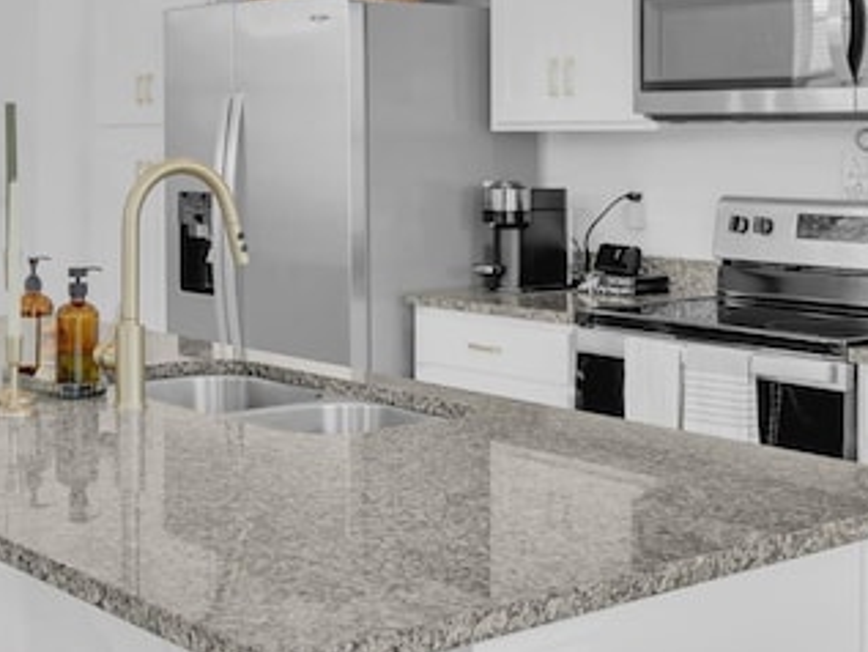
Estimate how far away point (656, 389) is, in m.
3.795
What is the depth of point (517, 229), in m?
4.732
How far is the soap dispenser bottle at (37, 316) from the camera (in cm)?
267.0
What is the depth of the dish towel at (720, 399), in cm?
360.5
